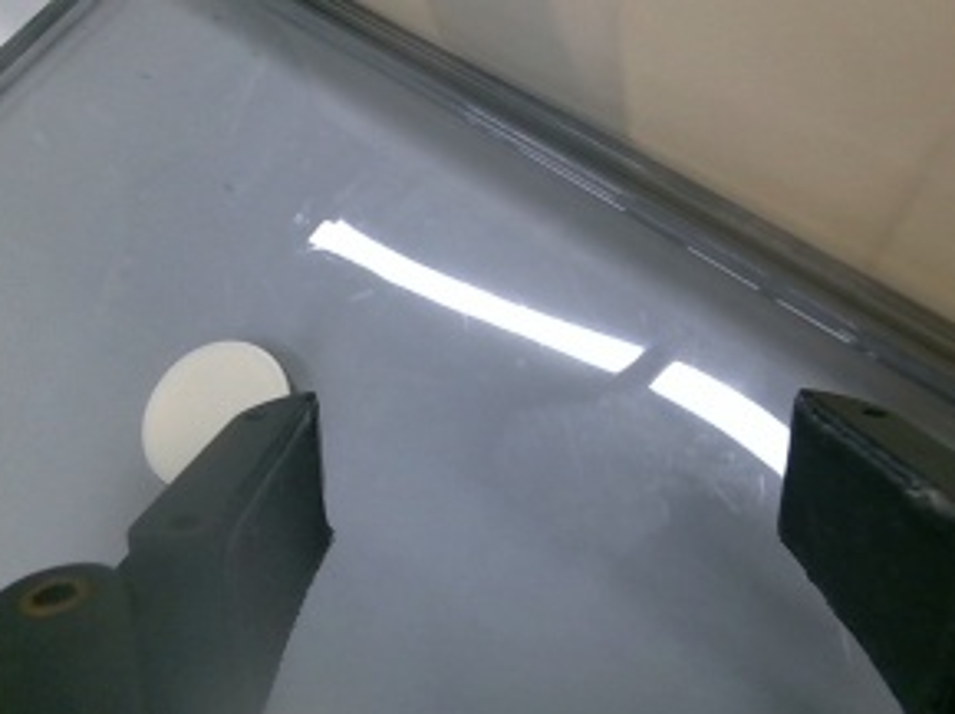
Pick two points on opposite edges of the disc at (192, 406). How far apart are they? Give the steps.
Actual size ≈ 3.4 cm
Edges: (142, 444), (266, 352)
Apparent size = √((266 - 142)² + (444 - 352)²) = 154 px
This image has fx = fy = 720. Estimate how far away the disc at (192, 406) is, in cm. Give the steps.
Distance = focal length × actual size / apparent size = 720 × 3.4 / 154 = 15.9 cm
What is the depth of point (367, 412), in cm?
15.4
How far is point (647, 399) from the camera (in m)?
0.14
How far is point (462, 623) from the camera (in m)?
0.14
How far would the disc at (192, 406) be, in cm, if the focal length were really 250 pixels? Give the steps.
Distance = focal length × actual size / apparent size = 250 × 3.4 / 154 = 5.5 cm
